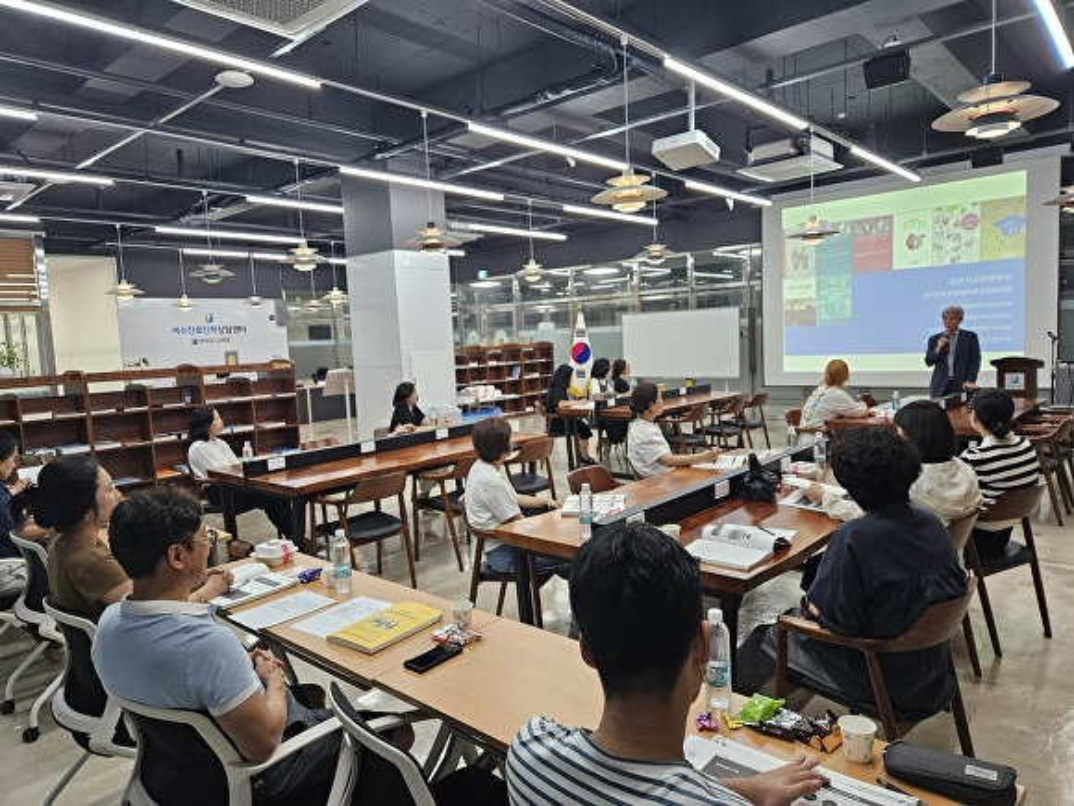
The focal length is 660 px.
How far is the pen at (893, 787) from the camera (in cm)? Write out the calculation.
Edges: (876, 778), (908, 795)
Physical span parallel to the image plane ≈ 7.0 cm
Span in pixels = √((908 − 876)² + (795 − 778)²) = 36 px
Depth = focal length × physical span / span in pixels = 660 × 7.0 / 36 = 128.3 cm
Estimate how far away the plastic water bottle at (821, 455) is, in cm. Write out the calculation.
Edges: (821, 433), (820, 473)
Physical span parallel to the image plane ≈ 25.9 cm
Span in pixels = √((821 − 820)² + (473 − 433)²) = 40 px
Depth = focal length × physical span / span in pixels = 660 × 25.9 / 40 = 427.4 cm
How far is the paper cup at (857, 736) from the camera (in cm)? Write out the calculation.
Edges: (857, 715), (857, 763)
Physical span parallel to the image plane ≈ 10.1 cm
Span in pixels = 763 − 715 = 48 px
Depth = focal length × physical span / span in pixels = 660 × 10.1 / 48 = 138.9 cm
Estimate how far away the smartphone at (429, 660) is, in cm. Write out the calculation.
Edges: (408, 670), (459, 645)
Physical span parallel to the image plane ≈ 16.3 cm
Span in pixels = √((459 − 408)² + (670 − 645)²) = 57 px
Depth = focal length × physical span / span in pixels = 660 × 16.3 / 57 = 188.7 cm
